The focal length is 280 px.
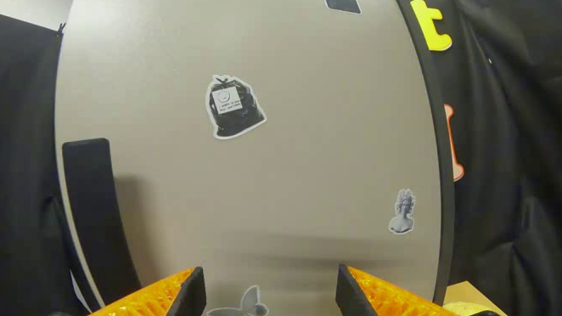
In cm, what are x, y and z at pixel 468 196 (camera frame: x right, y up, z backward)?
(64.1, -14.9, -74.9)

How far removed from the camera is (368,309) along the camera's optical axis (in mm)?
96

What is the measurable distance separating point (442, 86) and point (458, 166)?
1.019ft

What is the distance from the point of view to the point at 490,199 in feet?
2.331

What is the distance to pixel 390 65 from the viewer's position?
9.25 inches

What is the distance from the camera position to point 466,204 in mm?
750

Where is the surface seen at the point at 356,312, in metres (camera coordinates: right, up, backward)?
(0.038, -0.085, -0.107)

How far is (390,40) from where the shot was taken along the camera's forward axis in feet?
0.782

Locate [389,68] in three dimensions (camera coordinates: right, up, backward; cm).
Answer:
(10.7, 9.9, -23.5)

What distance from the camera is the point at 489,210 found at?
0.710 m

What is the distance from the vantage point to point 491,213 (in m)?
0.704

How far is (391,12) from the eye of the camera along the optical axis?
0.243m

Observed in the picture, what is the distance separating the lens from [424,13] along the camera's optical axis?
2.564ft

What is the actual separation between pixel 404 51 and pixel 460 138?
70.1cm

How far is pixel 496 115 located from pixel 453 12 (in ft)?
1.651
